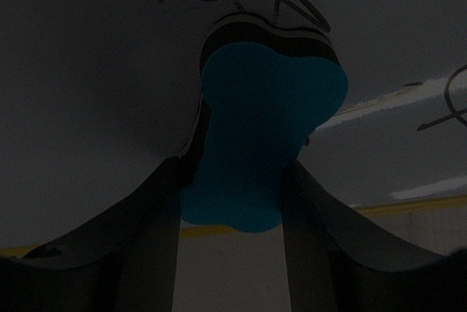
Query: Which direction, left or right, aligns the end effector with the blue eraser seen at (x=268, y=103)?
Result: right
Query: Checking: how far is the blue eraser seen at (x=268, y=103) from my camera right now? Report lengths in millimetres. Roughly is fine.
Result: approximately 121 mm
